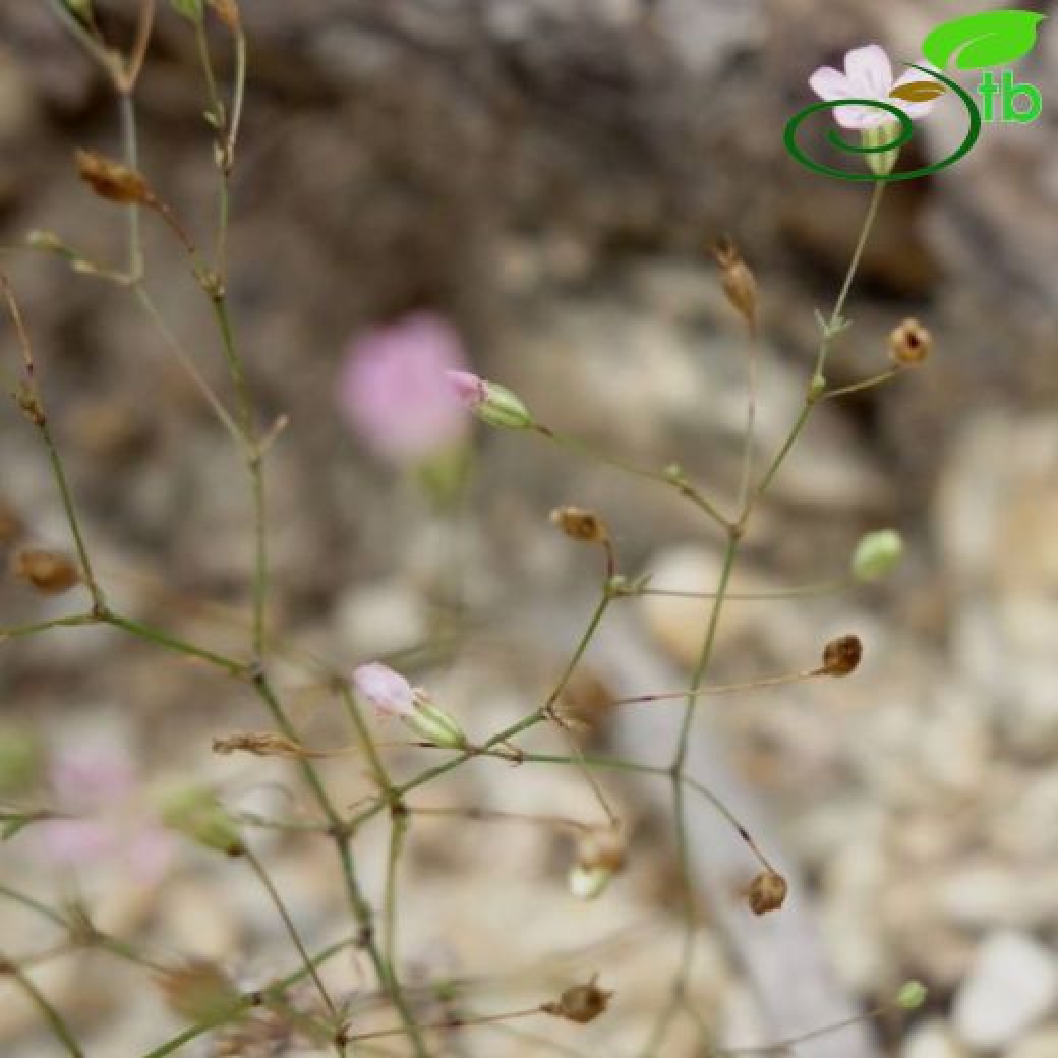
Query: What's the span of the thin green stem seen at (823, 353) along its longest direction?
Result: about 1.6 centimetres
Query: dist the thin green stem seen at (823, 353) to the dried seed pod seen at (737, 281)?
Result: about 0.6 centimetres
Query: So how far away from us is the thin green stem seen at (823, 353) in this picture?
Result: about 11.8 centimetres
